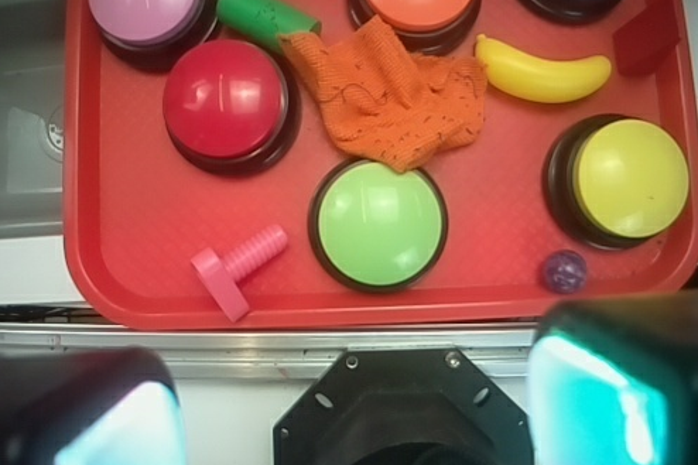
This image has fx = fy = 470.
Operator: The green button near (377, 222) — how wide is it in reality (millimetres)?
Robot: Approx. 80 millimetres
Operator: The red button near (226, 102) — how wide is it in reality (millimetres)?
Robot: Approx. 73 millimetres
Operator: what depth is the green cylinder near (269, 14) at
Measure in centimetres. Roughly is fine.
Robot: Approx. 27 centimetres
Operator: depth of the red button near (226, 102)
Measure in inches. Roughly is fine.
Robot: Approx. 10 inches
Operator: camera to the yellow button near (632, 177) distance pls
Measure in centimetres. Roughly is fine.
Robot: Approx. 27 centimetres
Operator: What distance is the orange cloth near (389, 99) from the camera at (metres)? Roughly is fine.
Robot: Approx. 0.28 metres
